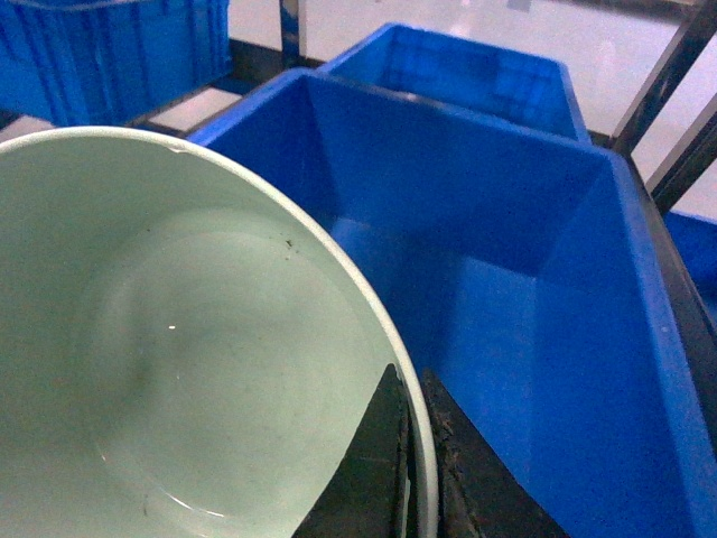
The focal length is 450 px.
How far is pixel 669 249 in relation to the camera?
23.34 inches

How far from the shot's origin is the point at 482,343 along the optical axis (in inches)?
18.15

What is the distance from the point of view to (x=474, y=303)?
500mm

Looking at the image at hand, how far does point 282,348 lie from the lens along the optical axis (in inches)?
4.58

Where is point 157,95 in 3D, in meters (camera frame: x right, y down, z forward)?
(-0.353, -0.308, 0.746)

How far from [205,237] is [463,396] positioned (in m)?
0.348

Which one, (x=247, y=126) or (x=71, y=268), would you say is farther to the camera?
(x=247, y=126)

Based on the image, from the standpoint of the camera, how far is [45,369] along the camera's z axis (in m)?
0.120

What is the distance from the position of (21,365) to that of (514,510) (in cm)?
12.4

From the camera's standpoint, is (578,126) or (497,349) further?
(578,126)

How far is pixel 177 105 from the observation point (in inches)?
33.09

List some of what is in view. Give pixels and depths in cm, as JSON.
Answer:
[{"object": "large open blue crate", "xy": [494, 258], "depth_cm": 54.4}, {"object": "pale green bowl", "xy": [189, 360], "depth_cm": 12.3}]

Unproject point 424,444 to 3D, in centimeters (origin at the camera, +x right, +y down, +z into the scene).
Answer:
(1.0, 2.9, 7.7)

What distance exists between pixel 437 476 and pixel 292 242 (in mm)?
59

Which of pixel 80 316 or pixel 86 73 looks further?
pixel 86 73

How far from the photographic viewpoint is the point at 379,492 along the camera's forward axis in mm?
65

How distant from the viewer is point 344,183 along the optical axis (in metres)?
0.544
